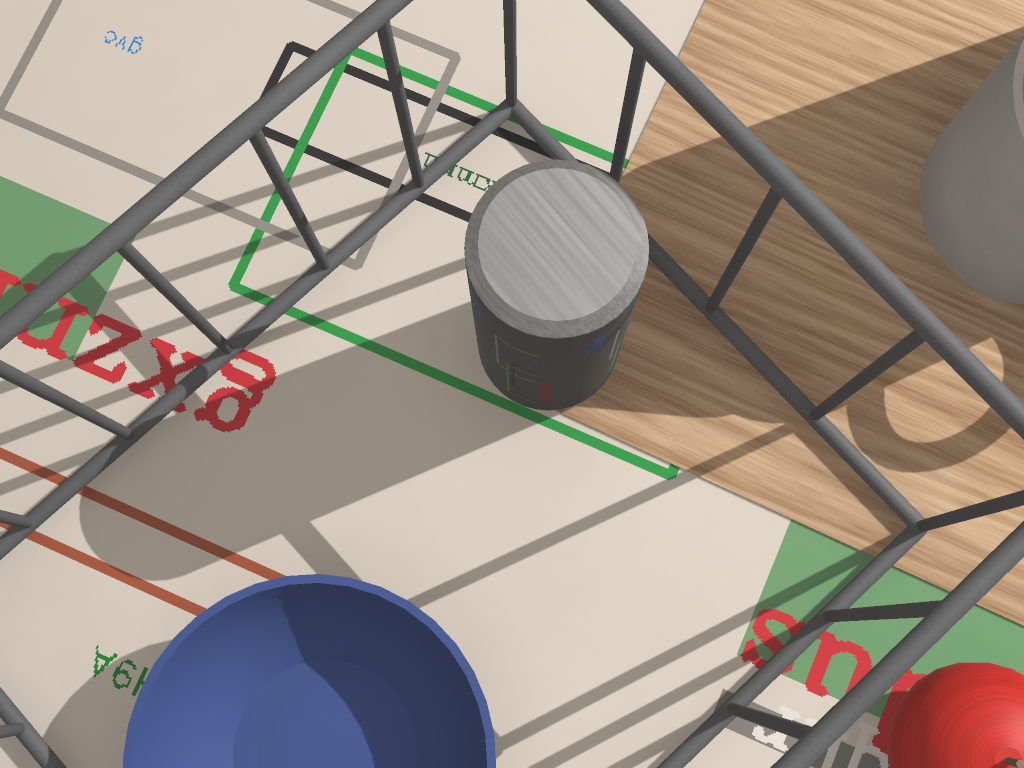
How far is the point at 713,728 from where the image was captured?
1.596ft

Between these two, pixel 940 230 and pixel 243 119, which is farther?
pixel 940 230

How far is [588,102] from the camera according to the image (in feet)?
1.768

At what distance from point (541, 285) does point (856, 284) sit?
0.185 metres

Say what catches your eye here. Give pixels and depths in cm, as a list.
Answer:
- can (553, 280): 38.6 cm

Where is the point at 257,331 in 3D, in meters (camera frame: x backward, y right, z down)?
(-0.515, -0.096, -0.020)

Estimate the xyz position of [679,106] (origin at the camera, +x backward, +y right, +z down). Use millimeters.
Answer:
(-537, 66, -109)

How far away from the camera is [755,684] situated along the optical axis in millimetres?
489

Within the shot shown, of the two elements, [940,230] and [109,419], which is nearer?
[109,419]

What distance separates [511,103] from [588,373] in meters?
0.129

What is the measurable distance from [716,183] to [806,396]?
3.56 inches

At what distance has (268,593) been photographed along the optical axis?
46.7 cm

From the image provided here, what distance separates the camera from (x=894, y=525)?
19.95 inches

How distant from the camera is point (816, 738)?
0.343 meters

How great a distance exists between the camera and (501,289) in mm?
386

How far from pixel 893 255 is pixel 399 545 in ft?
0.717

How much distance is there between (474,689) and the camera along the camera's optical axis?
1.499 ft

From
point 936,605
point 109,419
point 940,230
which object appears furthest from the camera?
point 940,230
